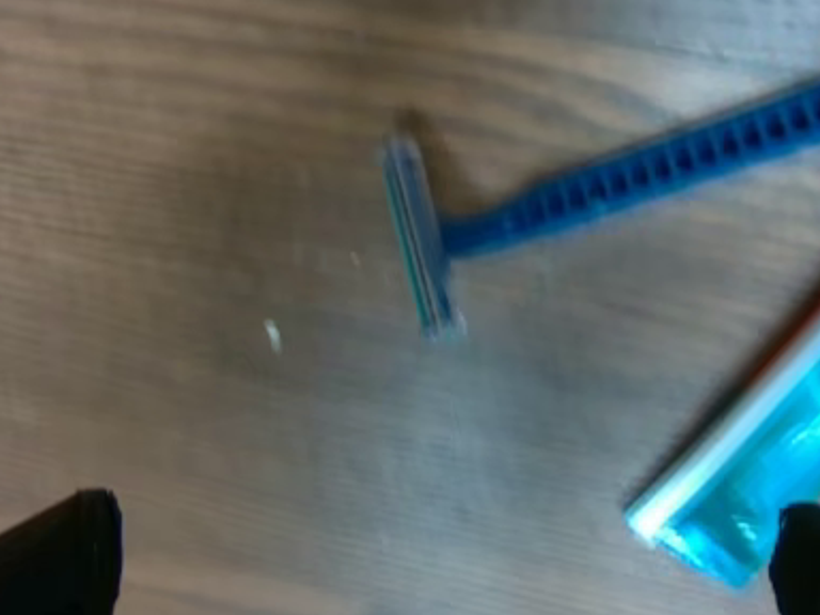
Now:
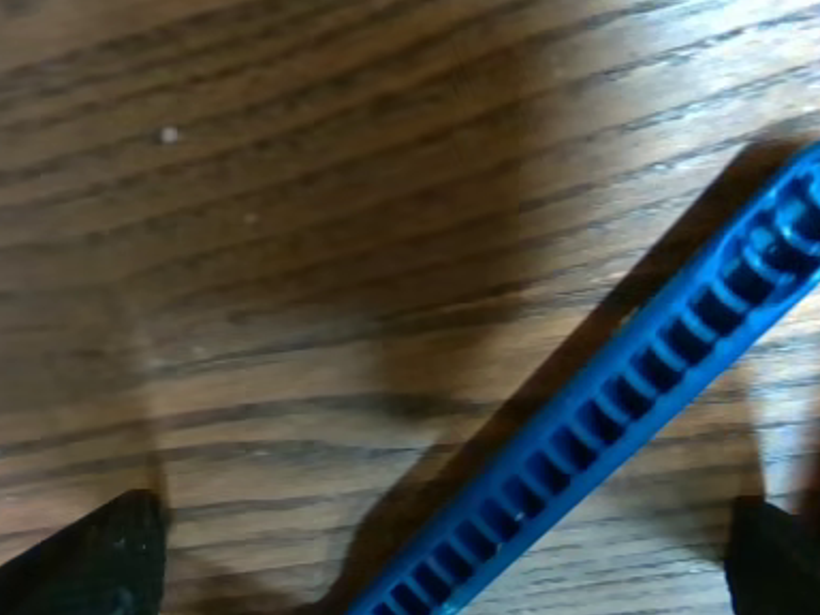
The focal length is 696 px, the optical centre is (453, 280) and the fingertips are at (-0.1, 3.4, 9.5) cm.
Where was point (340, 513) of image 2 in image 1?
[537, 158]
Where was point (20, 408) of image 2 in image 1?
[406, 15]
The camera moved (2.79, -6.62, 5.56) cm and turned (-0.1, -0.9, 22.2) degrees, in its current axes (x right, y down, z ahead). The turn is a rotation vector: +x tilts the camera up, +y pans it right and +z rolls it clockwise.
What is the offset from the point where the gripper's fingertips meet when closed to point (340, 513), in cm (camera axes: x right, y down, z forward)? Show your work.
Match in image 1: (537, 158)
Lens distortion: small
Corrected for the turn = (537, 158) rotated by (0.1, 0.9, -22.2) degrees = (495, 132)
Parallax in y = 132 - 513 = -381 px
Pixels from centre = 132 - 280 = -148 px
Depth = (focal length · move down - pixels from centre · move ahead) / parallax = (696 · (-6.62) - (-148) · 5.56) / (-381) = (-4607.52 - (-822.88)) / (-381) = -3784.64 / (-381) = 9.9 cm
Right of the camera = (x - centre x) · depth / focal length = (340 - 453) · 9.9 / 696 = -1.6 cm
Down from the camera = (y - centre y) · depth / focal length = (513 - 280) · 9.9 / 696 = 3.3 cm
Offset = (right, down, depth) - fingertips = (-1.6, 3.3, 9.9) - (-0.1, 3.4, 9.5) = (-1.5, -0.1, 0.4) cm
Between the fingers? yes
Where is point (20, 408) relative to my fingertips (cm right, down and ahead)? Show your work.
Match in image 1: (406, 15)
Lens distortion: small
Corrected for the turn = (406, 15) rotated by (0.1, 0.9, -22.2) degrees = (320, 49)
Parallax in y = 49 - 408 = -359 px
Pixels from centre = 49 - 280 = -231 px
Depth = (focal length · move down - pixels from centre · move ahead) / parallax = (696 · (-6.62) - (-231) · 5.56) / (-359) = (-4607.52 - (-1284.36)) / (-359) = -3323.16 / (-359) = 9.3 cm
Right of the camera = (x - centre x) · depth / focal length = (20 - 453) · 9.3 / 696 = -5.8 cm
Down from the camera = (y - centre y) · depth / focal length = (408 - 280) · 9.3 / 696 = 1.7 cm
Offset = (right, down, depth) - fingertips = (-5.8, 1.7, 9.3) - (-0.1, 3.4, 9.5) = (-5.7, -1.7, -0.2) cm
Between the fingers? no
